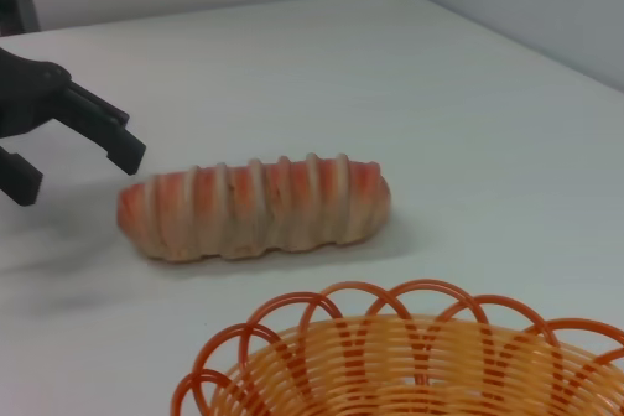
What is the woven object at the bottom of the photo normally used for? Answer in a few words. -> Holding or serving food
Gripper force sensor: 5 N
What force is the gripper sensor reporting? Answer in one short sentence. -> The gripper sensor is reporting a force of 5 N.
How wide is the elongated cream toy loaf at pixel (255, 208) where the fingers would close on it, in centimeters? Number only. -> 5.0
What's the depth to the white bench at pixel (534, 160), in centimeters? Number only. -> 51.0
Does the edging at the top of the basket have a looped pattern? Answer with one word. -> Yes
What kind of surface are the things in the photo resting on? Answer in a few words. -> A plain white surface
